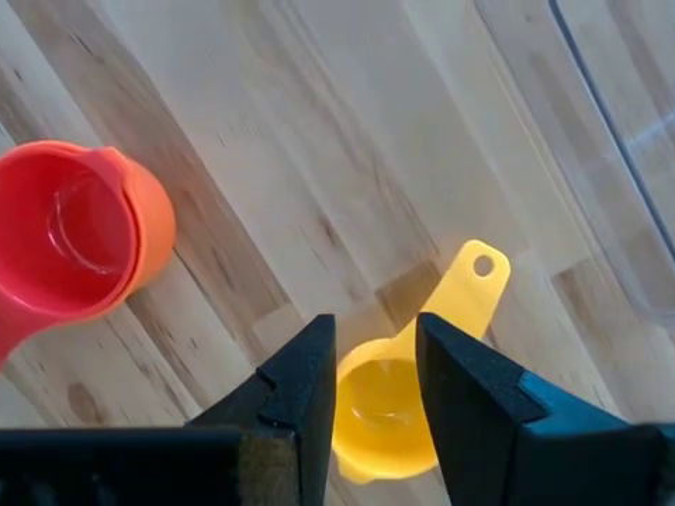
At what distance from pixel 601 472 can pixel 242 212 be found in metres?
0.235

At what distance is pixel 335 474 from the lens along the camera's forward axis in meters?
0.290

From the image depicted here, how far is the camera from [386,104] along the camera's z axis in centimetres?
24.5

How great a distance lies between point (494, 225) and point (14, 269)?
251 mm

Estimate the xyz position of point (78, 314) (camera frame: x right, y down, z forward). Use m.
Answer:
(-0.126, 0.030, 0.219)

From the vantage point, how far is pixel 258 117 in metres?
0.250

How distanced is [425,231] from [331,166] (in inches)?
2.52

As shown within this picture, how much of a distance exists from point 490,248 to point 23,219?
0.789 ft

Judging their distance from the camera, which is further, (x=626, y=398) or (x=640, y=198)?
(x=626, y=398)

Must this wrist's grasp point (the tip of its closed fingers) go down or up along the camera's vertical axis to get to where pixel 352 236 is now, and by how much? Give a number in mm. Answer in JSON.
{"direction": "up", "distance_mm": 28}

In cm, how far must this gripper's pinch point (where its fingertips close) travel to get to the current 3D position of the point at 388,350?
12.6

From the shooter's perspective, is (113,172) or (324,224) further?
(324,224)

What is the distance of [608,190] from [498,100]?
0.256ft

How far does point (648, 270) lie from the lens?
0.254m

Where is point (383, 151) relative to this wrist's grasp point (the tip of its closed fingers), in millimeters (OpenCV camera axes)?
(14, -75, 140)

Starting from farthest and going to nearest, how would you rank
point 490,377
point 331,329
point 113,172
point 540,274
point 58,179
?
1. point 540,274
2. point 58,179
3. point 113,172
4. point 331,329
5. point 490,377

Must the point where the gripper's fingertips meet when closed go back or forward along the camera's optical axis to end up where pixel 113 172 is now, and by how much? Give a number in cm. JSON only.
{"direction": "forward", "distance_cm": 9.3}

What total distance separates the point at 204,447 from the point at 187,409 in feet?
0.917

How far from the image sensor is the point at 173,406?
0.286m

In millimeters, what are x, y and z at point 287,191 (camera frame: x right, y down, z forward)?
(-28, -34, 257)

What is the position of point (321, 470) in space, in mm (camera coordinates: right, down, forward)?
(-3, 38, 80)

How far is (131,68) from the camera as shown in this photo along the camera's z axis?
0.814 ft

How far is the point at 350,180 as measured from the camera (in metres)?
0.253

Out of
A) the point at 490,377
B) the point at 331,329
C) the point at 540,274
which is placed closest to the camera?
the point at 490,377

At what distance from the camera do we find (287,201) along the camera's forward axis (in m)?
0.258

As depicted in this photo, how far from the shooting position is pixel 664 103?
236 millimetres

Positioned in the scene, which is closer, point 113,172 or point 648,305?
point 113,172
